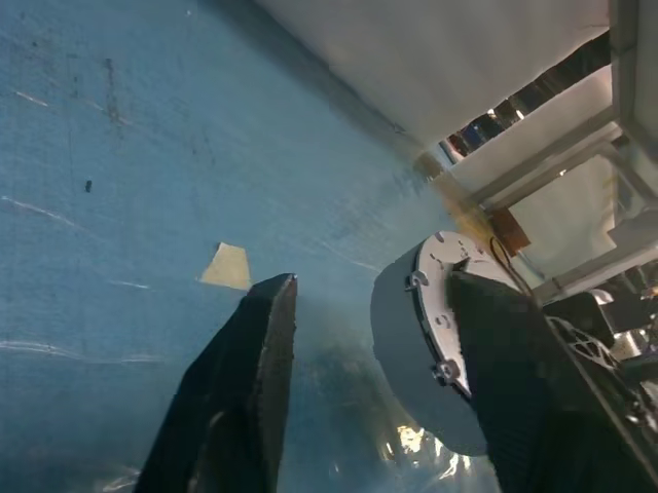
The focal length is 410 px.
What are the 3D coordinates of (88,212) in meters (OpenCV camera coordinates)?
(-0.090, -0.015, 0.147)

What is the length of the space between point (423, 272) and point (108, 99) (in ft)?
0.559

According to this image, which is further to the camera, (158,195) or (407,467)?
(407,467)

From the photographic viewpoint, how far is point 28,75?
0.161 meters

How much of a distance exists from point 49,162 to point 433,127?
0.833 metres

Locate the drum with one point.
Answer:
(412, 348)

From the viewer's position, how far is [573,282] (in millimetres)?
962

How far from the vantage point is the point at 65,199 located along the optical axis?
14.1 centimetres

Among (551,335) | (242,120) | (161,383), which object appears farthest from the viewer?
(242,120)

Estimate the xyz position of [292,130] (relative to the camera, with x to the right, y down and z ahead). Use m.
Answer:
(-0.036, -0.111, 0.368)

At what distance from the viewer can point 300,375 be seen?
18.6 centimetres

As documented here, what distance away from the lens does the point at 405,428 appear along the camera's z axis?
0.230m

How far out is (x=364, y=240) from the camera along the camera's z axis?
13.78 inches

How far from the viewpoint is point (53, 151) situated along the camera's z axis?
0.150m

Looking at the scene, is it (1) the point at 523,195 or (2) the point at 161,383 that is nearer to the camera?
(2) the point at 161,383

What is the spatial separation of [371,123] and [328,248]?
0.450 m

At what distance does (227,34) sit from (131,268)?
12.68 inches

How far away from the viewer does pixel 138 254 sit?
15.3cm
